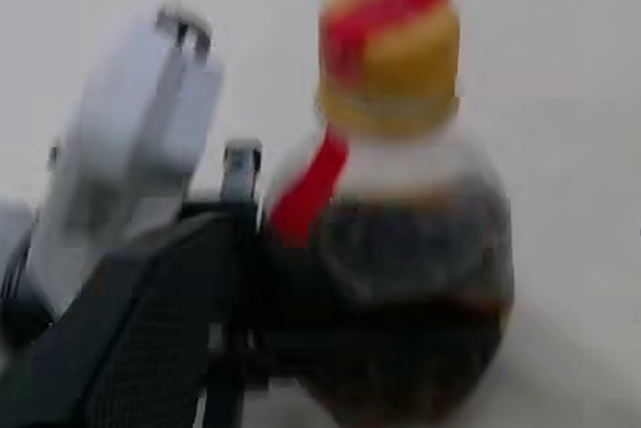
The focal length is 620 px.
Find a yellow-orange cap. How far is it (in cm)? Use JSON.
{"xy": [389, 47], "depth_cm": 11.2}
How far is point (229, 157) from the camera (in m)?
0.203
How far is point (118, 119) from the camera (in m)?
0.118
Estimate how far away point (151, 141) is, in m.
0.121
